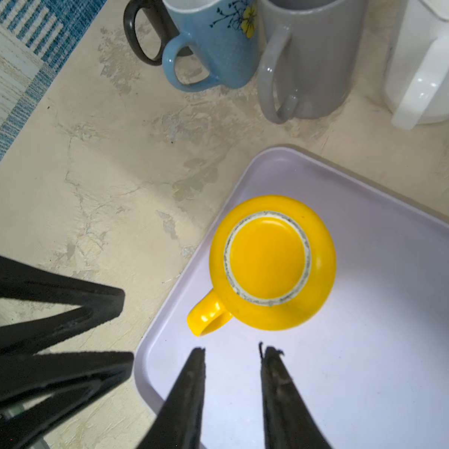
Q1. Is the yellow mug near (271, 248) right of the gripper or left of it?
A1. To center on the yellow mug near (271, 248), the arm must translate right.

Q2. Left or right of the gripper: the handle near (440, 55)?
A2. To reach the handle near (440, 55), the hand has to go right.

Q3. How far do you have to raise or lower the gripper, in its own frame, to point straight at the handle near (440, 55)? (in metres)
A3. The up/down move of the end effector in its own frame that lines it up with the handle near (440, 55) is 0.102 m up.

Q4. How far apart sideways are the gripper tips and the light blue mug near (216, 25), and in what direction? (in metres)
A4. For the fingers to line up with the light blue mug near (216, 25), the hand should shift 0.011 m to the left.

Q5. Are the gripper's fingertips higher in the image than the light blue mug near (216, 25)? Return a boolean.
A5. False.

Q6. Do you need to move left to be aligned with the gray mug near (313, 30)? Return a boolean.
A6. false

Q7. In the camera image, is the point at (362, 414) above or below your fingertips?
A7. In the camera image, the point at (362, 414) is below the fingertips.

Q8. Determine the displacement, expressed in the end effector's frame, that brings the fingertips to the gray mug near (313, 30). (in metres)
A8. The fingertips will meet the gray mug near (313, 30) after a gripper-frame move of 0.057 m to the right, 0.119 m up and 0.146 m forward.

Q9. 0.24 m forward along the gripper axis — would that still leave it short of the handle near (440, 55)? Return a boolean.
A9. false

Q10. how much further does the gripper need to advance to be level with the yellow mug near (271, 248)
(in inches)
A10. For the fingertips to be even with the yellow mug near (271, 248), the arm must advance 2.5 in.

